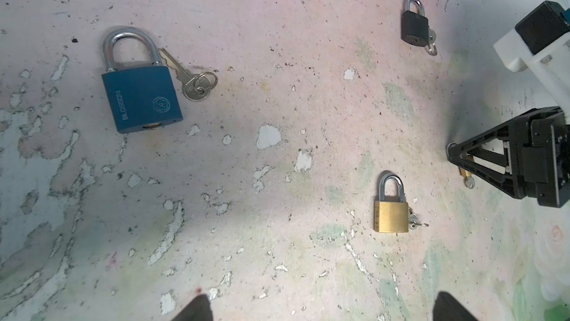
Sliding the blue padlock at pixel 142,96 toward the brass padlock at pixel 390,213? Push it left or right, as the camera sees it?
Right
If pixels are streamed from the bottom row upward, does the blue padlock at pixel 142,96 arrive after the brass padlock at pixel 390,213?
Yes
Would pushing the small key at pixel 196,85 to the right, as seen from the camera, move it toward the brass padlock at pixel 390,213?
Yes
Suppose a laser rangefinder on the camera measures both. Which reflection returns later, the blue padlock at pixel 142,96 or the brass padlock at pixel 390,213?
The brass padlock
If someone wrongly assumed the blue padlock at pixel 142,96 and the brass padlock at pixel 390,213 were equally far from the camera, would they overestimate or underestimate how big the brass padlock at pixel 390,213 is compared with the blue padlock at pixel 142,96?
Underestimate
